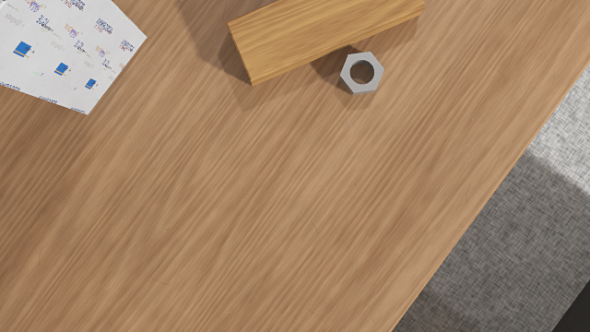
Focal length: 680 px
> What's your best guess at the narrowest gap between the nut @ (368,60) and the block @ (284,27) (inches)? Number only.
0.3
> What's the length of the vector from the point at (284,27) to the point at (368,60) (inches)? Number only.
2.3
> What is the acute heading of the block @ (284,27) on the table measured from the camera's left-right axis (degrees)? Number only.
23
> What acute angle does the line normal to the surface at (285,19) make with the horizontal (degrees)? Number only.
90
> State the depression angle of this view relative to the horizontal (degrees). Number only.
88
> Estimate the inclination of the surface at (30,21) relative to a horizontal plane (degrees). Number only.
90
